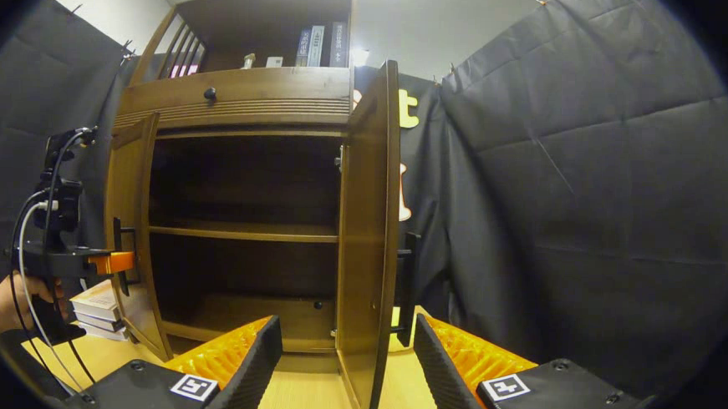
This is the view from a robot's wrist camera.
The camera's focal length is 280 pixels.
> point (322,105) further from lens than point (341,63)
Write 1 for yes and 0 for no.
0
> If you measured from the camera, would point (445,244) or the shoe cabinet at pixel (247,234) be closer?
The shoe cabinet at pixel (247,234)
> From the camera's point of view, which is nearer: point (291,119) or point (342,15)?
Point (291,119)
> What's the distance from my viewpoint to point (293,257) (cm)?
Roughly 87.1 centimetres
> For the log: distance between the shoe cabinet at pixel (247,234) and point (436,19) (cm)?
Roughly 201.8 centimetres
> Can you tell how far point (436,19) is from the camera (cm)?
Roughly 145.7 centimetres
